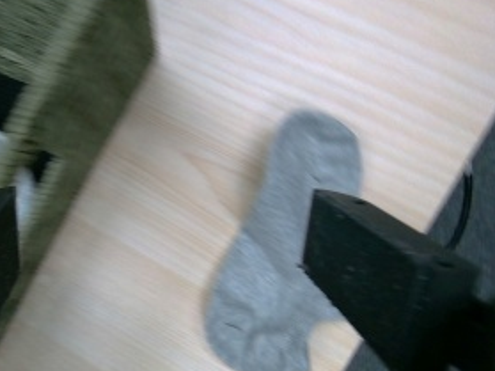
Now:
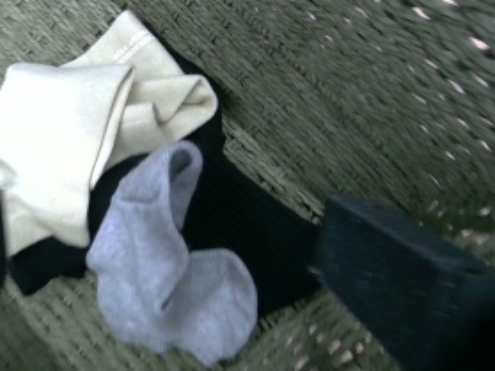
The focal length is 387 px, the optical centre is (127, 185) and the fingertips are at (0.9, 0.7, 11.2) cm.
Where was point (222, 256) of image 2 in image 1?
out of view
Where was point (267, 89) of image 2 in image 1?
[15, 13]
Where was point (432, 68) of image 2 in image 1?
out of view
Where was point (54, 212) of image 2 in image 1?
out of view
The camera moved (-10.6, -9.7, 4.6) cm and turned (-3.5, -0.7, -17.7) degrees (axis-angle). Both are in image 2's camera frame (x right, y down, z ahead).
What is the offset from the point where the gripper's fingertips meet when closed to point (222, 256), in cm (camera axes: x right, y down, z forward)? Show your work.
In image 1: out of view, so can't triangulate
Depth ~ 16.7 cm
Right of the camera = (x - centre x) * depth / focal length = (222 - 127) * 16.7 / 387 = 4.1 cm
Down from the camera = (y - centre y) * depth / focal length = (256 - 185) * 16.7 / 387 = 3.1 cm
From the fingertips = (right, down, depth) - fingertips = (4.1, 3.1, 16.7) - (0.9, 0.7, 11.2) = (3.2, 2.4, 5.5) cm
Between the fingers? no
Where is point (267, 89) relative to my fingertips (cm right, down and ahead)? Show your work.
In image 1: (15, 13)
Lens distortion: small
Corrected for the turn = (15, 13) rotated by (3.5, 0.7, 17.7) degrees = (79, -42)
Disparity in x = 79 - 267 = -188 px
Pixels from centre = 79 - 127 = -48 px
Depth = (focal length * move right - pixels from centre * move ahead) / disparity = (387 * (-10.6) - (-48) * 4.6) / (-188) = (-4102.2 - (-220.8)) / (-188) = -3881.4 / (-188) = 20.6 cm
Right of the camera = (x - centre x) * depth / focal length = (267 - 127) * 20.6 / 387 = 7.5 cm
Down from the camera = (y - centre y) * depth / focal length = (89 - 185) * 20.6 / 387 = -5.1 cm
From the fingertips = (right, down, depth) - fingertips = (7.5, -5.1, 20.6) - (0.9, 0.7, 11.2) = (6.6, -5.8, 9.4) cm
Between the fingers? no
